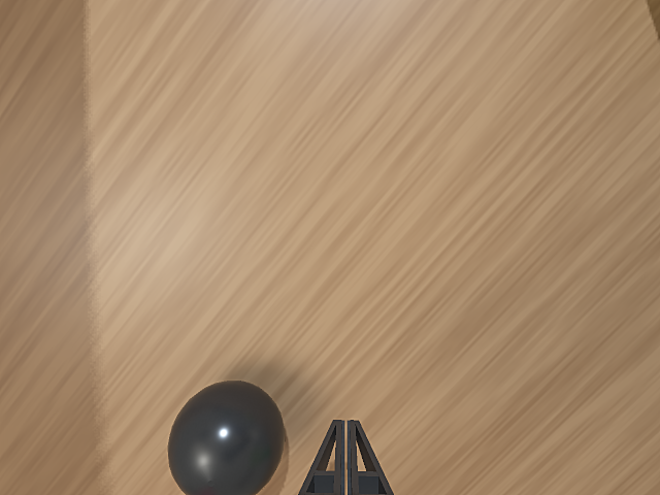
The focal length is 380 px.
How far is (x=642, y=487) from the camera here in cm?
19.8

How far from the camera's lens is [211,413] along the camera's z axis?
151 mm

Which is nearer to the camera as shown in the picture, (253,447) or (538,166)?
(253,447)

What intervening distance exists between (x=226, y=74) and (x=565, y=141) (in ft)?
0.499

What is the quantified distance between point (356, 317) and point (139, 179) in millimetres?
119

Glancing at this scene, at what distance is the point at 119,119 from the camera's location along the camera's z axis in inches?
6.62

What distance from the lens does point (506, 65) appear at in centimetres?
16.3

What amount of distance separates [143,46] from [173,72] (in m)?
0.016

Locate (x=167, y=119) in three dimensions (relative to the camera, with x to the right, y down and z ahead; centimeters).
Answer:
(-7.2, -5.7, 16.8)

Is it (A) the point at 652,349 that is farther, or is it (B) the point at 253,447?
(A) the point at 652,349

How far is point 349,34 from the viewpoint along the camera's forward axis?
162 millimetres

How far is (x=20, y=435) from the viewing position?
0.640 feet

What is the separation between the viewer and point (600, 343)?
185mm

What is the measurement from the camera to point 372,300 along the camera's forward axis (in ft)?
0.596

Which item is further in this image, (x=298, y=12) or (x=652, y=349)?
(x=652, y=349)

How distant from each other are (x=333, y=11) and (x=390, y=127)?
0.174ft

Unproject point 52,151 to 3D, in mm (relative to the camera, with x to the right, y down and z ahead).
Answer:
(-125, -43, 171)
